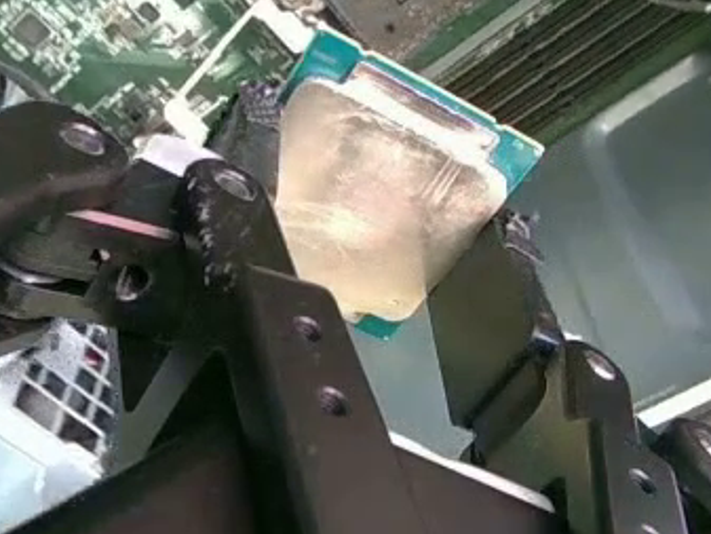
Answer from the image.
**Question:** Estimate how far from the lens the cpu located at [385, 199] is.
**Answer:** 14.7 centimetres.

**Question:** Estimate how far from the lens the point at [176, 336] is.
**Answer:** 10.9 centimetres.

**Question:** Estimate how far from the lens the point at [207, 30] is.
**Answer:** 30.5 centimetres.

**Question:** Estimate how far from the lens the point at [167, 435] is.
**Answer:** 9.4 centimetres.

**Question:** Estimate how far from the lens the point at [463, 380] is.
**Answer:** 13.9 centimetres.

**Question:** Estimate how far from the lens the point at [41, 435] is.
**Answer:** 32.1 centimetres.

